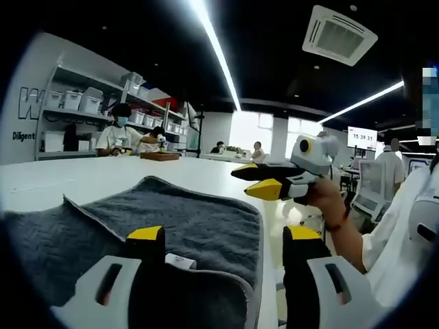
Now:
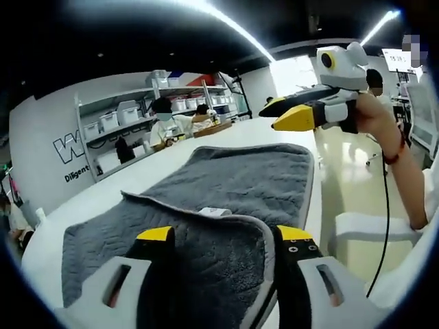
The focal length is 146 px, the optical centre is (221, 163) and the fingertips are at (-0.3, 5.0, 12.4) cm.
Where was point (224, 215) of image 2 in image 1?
[194, 267]
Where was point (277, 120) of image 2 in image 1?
[250, 188]
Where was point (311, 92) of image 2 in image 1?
[280, 167]
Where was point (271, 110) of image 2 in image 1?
[242, 172]
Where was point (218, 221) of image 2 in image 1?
[192, 274]
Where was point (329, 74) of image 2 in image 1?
[301, 157]
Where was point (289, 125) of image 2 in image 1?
[259, 194]
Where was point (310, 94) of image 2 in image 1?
[279, 168]
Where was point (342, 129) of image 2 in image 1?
[294, 200]
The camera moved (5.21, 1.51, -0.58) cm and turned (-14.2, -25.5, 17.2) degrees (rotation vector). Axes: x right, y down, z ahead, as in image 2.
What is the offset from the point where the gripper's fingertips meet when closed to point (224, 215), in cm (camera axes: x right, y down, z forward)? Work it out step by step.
Same point in image 1: (194, 267)
Lens distortion: large, but it has little effect on this depth
Corrected for the turn = (194, 267) rotated by (14.2, 25.5, -17.2) degrees = (284, 218)
Parallax in x = 284 - 224 = 60 px
Pixels from centre = 284 - 221 = 63 px
Depth = (focal length * move right - pixels from centre * move ahead) / parallax = (146 * 5.21 - 63 * (-0.58)) / 60 = (760.66 - (-36.54)) / 60 = 797.2 / 60 = 13.3 cm
Right of the camera: about 0.2 cm
Down from the camera: about 4.9 cm
Offset = (right, down, depth) - fingertips = (0.2, 4.9, 13.3) - (-0.3, 5.0, 12.4) = (0.5, -0.1, 0.9) cm
Between the fingers? maybe
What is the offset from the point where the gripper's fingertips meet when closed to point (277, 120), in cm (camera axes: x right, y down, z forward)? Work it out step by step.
Same point in image 1: (250, 188)
Lens distortion: small
Corrected for the turn = (250, 188) rotated by (14.2, 25.5, -17.2) degrees = (331, 130)
Parallax in x = 331 - 277 = 54 px
Pixels from centre = 331 - 221 = 110 px
Depth = (focal length * move right - pixels from centre * move ahead) / parallax = (146 * 5.21 - 110 * (-0.58)) / 54 = (760.66 - (-63.8)) / 54 = 824.46 / 54 = 15.3 cm
Right of the camera: about 6.4 cm
Down from the camera: about -4.9 cm
Offset = (right, down, depth) - fingertips = (6.4, -4.9, 15.3) - (-0.3, 5.0, 12.4) = (6.7, -9.9, 2.9) cm
Between the fingers? no
